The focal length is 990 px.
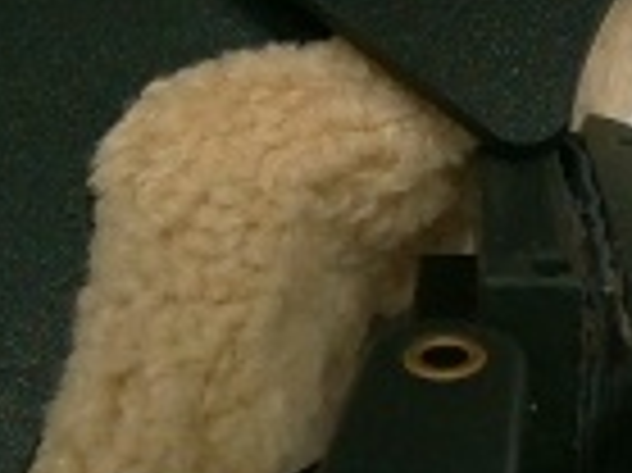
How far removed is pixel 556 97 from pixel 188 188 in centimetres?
3.5

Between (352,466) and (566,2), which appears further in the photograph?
(566,2)

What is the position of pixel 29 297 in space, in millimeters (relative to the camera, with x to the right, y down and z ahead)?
(-26, 5, 96)

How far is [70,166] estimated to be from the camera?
10.0 cm

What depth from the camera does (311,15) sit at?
10.2 centimetres

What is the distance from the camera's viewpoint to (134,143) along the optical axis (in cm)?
9.7

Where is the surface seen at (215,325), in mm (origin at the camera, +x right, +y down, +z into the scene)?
(-8, 8, 90)

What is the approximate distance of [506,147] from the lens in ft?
0.26

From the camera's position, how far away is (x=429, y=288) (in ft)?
0.27

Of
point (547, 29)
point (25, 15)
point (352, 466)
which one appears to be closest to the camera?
point (352, 466)

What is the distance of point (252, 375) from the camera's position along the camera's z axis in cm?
9.0

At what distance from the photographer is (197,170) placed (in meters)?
0.09

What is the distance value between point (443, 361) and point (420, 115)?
3.0 cm

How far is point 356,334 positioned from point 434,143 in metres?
0.02

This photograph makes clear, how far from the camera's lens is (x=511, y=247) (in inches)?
2.90

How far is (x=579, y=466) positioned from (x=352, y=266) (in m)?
0.03

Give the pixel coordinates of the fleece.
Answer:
[234,216]

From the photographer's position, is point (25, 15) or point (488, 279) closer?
point (488, 279)
